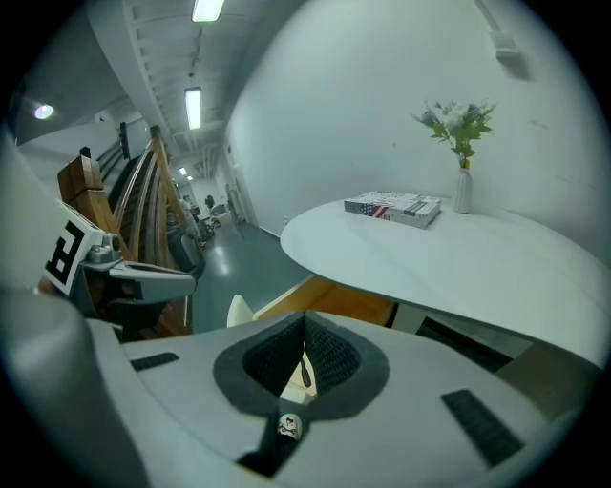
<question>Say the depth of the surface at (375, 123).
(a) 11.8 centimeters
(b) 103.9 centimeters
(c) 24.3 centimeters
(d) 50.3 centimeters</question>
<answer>(d) 50.3 centimeters</answer>
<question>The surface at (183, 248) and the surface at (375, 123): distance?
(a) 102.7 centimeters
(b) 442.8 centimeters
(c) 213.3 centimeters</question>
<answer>(c) 213.3 centimeters</answer>
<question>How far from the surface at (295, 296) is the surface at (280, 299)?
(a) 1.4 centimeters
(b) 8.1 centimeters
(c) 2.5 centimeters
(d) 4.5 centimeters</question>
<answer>(d) 4.5 centimeters</answer>
